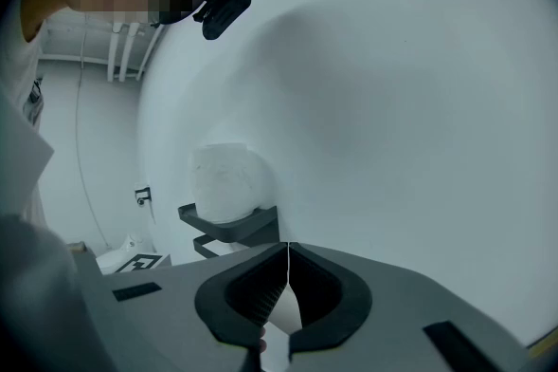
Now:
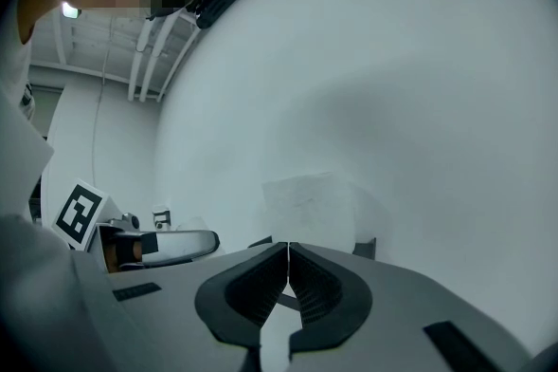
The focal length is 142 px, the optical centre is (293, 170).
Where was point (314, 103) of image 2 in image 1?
[237, 84]
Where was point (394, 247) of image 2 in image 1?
[289, 216]
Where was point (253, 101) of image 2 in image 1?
[201, 82]
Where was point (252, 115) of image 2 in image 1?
[199, 95]
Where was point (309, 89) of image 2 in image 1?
[236, 70]
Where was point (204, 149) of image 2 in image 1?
[169, 127]
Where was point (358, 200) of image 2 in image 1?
[261, 171]
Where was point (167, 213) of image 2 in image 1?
[147, 189]
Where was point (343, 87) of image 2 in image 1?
[259, 67]
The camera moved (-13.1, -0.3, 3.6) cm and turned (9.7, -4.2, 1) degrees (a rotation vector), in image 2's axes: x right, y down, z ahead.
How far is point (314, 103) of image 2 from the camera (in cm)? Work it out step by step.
Match in image 1: (237, 84)
Lens distortion: too large to triangulate
Depth: about 24.6 cm
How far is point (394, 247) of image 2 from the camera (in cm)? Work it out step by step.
Match in image 1: (289, 216)
Lens distortion: too large to triangulate
Depth: about 16.1 cm
